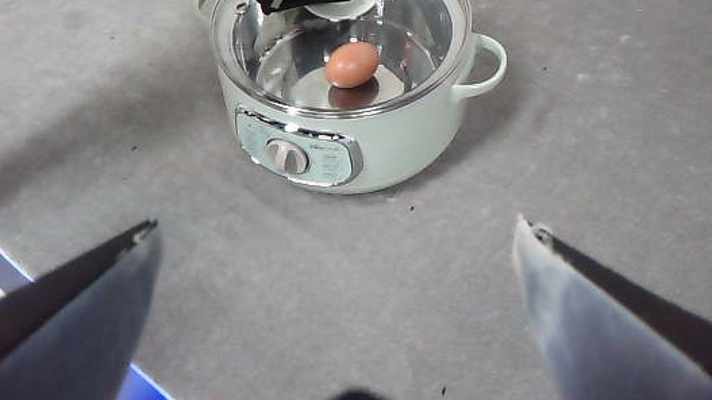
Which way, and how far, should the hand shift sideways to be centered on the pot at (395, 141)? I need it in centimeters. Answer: 4.0 to the right
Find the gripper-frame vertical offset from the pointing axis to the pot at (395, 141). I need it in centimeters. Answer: 13.4 down
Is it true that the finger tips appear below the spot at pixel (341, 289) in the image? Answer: no
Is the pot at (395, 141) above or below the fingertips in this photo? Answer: above
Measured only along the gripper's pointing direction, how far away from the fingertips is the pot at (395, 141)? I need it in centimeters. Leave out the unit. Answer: 36.2
